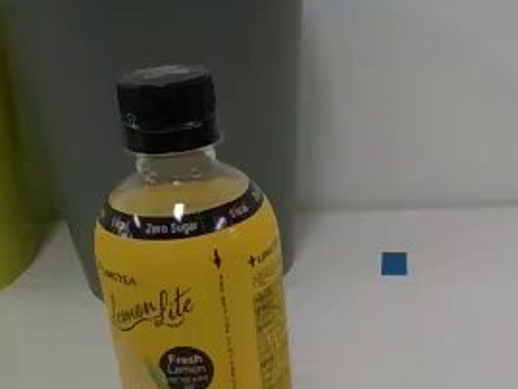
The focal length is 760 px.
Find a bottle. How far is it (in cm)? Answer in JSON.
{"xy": [191, 270], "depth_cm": 23.3}
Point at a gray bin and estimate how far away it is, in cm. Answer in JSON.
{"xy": [68, 29], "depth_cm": 41.1}
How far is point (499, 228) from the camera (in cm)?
61.8
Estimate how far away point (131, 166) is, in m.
0.453
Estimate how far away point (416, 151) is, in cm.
64.3
